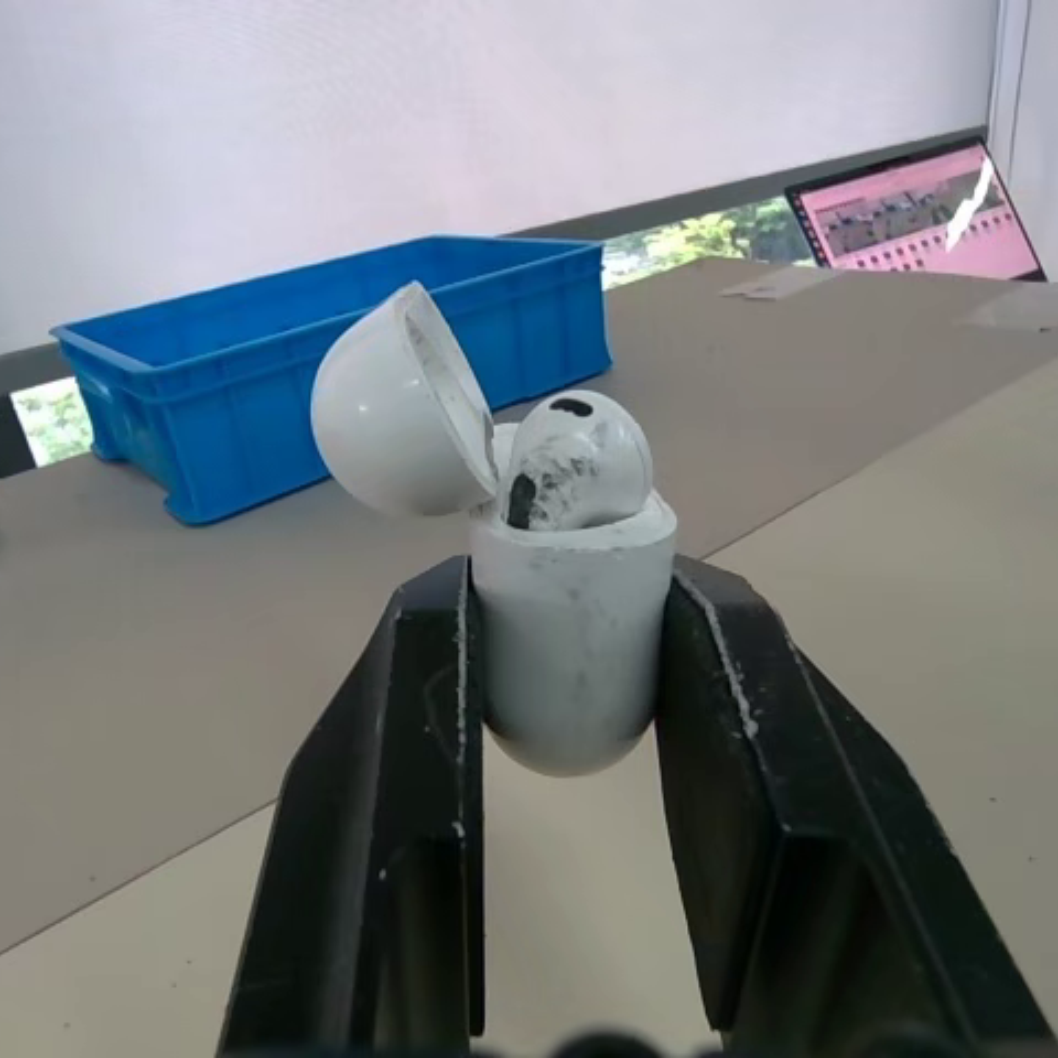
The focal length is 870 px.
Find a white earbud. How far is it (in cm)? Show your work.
Position in the image: (578, 472)
Opposite edges: (510, 460), (651, 460)
Apparent span = 651 − 510 = 141 px
Physical span ≈ 1.3 cm
Distance = focal length × physical span / apparent span = 870 × 1.3 / 141 = 8.0 cm
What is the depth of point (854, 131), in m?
1.133
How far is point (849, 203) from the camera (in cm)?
101.5
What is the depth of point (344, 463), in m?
0.083
